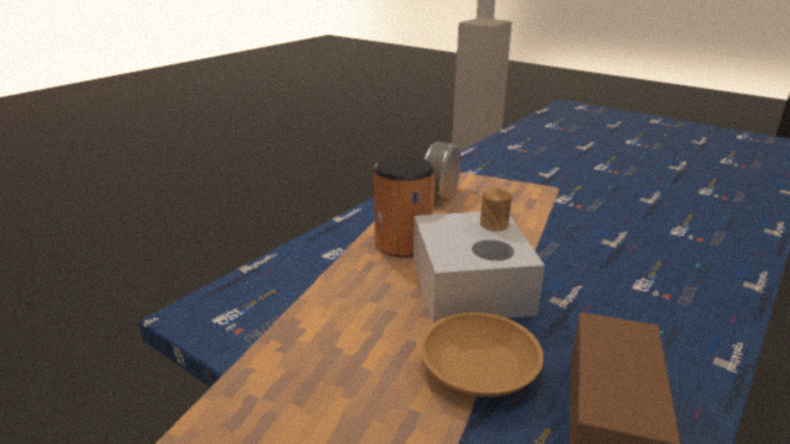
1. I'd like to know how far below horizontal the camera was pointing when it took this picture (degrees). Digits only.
27
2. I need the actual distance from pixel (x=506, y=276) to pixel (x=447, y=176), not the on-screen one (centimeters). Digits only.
27.6
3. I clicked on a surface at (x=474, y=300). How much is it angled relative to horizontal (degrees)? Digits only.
90
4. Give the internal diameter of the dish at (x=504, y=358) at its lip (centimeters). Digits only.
10.3
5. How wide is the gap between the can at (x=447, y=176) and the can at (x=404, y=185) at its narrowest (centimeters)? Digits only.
7.6
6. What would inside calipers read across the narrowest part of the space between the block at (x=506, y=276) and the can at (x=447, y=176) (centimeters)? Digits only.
13.5
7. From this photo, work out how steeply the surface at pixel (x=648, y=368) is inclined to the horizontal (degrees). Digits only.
0
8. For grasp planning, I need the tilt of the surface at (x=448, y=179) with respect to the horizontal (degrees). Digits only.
90
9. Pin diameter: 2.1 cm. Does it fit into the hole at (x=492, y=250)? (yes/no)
Yes
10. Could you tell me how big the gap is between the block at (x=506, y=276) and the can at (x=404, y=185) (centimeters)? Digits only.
0.7
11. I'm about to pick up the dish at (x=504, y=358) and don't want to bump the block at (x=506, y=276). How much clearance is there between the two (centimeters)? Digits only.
1.2
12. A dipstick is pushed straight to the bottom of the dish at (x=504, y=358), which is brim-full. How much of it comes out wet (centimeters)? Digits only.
1.7
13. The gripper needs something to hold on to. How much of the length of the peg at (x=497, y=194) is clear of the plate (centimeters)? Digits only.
3.8
